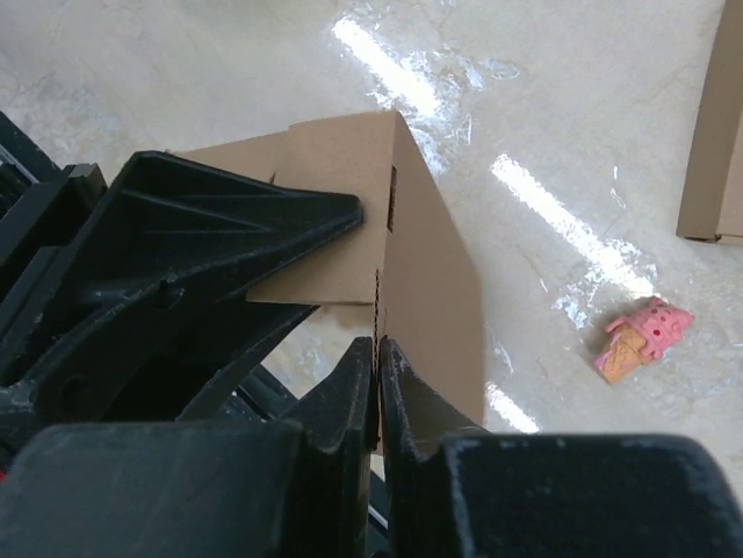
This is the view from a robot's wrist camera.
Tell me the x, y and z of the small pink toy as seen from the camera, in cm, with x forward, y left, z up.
32.0, -18.6, -3.4
